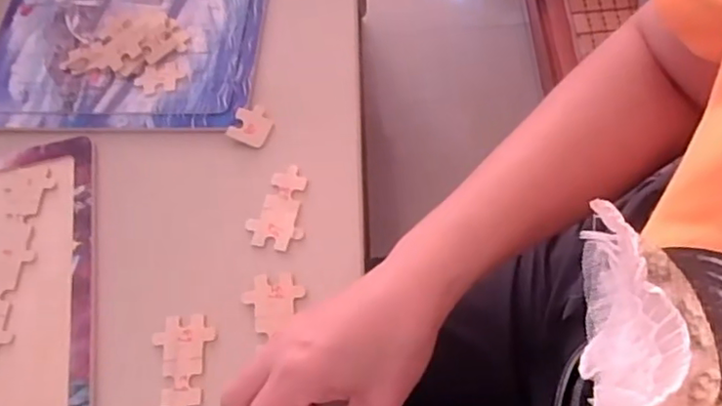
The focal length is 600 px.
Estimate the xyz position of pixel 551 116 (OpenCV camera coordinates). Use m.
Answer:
(0.108, -0.049, 0.340)

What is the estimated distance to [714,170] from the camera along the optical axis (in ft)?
0.699

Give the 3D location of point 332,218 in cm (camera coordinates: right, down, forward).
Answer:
(-1.9, 1.0, 40.4)

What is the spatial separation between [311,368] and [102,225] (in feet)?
0.663

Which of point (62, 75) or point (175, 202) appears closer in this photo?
point (175, 202)

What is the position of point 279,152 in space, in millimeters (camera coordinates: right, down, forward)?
(-57, -35, 423)

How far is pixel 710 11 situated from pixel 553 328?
0.235m

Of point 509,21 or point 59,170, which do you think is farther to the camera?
point 509,21

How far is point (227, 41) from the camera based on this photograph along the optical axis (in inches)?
18.11

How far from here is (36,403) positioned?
363 millimetres

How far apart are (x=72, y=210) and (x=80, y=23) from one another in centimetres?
16.8

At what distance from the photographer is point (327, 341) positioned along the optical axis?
0.295 meters

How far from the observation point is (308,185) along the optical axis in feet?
1.344

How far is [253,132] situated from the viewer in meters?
0.429

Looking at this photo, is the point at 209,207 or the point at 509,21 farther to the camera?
the point at 509,21

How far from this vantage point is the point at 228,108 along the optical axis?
0.439 m

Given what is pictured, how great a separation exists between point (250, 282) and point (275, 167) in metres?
0.083

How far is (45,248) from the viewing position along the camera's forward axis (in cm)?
40.6

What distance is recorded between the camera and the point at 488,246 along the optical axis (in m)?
0.313

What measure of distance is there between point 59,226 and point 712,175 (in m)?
0.386

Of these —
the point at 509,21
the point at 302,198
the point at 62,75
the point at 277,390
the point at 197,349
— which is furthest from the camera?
the point at 509,21

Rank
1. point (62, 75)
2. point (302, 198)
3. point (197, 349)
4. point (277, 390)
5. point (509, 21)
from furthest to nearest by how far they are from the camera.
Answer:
point (509, 21) > point (62, 75) > point (302, 198) > point (197, 349) > point (277, 390)

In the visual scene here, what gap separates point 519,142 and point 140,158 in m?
0.265
